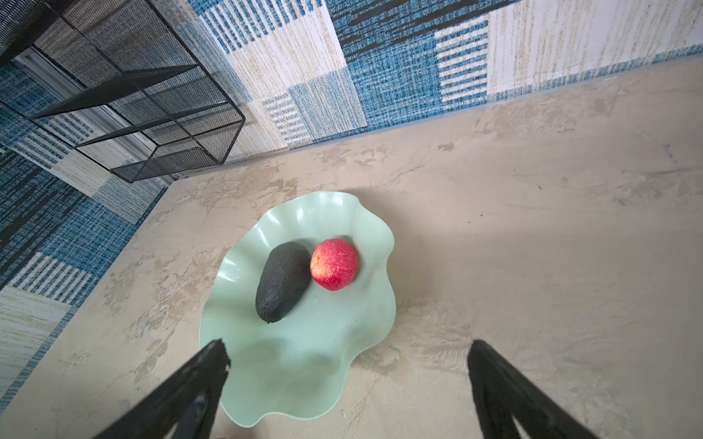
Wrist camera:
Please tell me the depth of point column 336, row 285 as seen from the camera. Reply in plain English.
From where the picture was taken, point column 336, row 285 is about 27.8 centimetres away.
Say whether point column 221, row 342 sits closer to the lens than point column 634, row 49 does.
yes
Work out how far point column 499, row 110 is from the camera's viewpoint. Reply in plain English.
From the viewpoint of this photo, point column 499, row 110 is 36.9 centimetres away.
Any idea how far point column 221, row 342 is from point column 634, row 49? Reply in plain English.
In the real scene, point column 221, row 342 and point column 634, row 49 are separated by 55.0 centimetres, point to point.
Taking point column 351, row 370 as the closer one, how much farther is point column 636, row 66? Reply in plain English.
Point column 636, row 66 sits deeper in the scene than point column 351, row 370, by 8.8 centimetres.
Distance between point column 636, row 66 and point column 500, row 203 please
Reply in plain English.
Point column 500, row 203 lies at a distance from point column 636, row 66 of about 28.4 centimetres.
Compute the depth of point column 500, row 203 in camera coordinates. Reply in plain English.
Point column 500, row 203 lies at roughly 28.6 centimetres from the camera.
